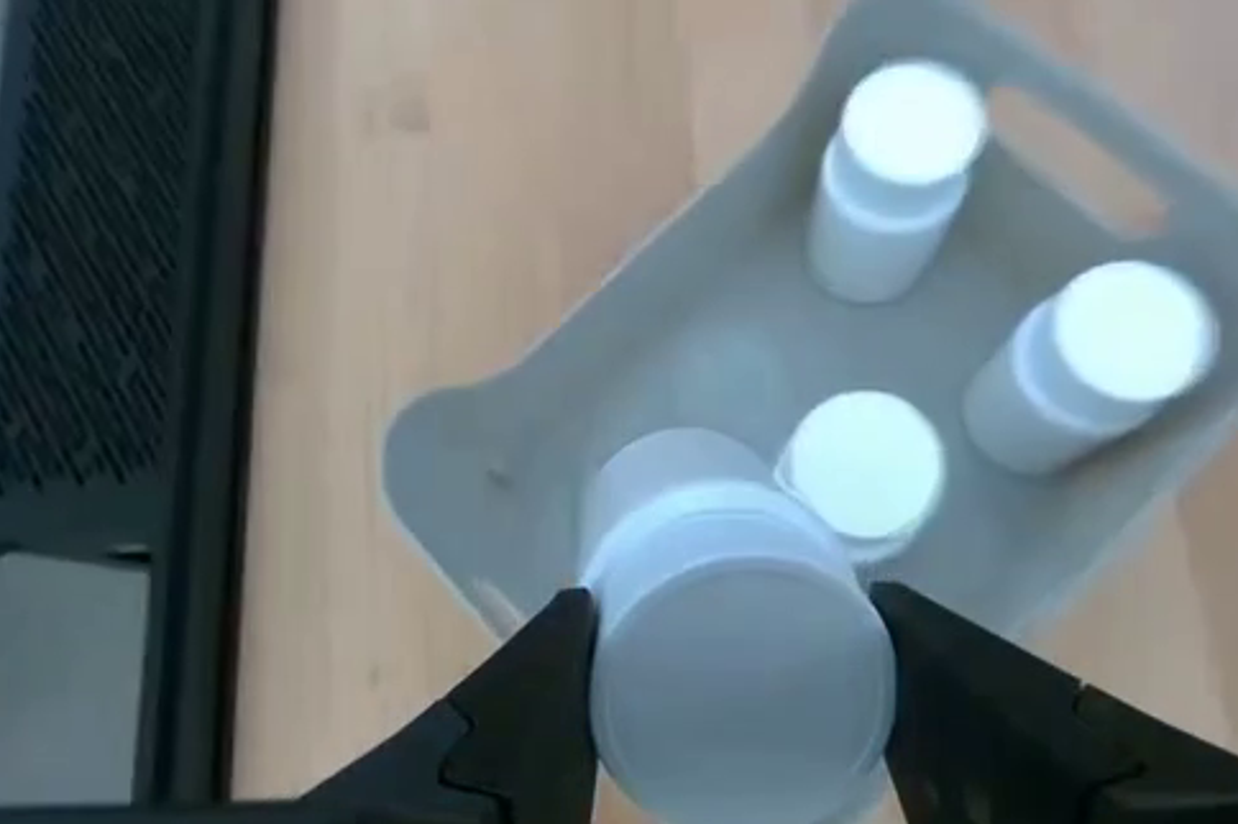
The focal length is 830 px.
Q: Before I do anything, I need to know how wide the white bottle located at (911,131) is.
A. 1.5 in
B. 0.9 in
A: A. 1.5 in
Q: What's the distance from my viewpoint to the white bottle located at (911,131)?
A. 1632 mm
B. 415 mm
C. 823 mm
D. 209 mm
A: D. 209 mm
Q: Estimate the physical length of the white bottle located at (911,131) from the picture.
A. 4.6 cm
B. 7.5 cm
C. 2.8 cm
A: B. 7.5 cm
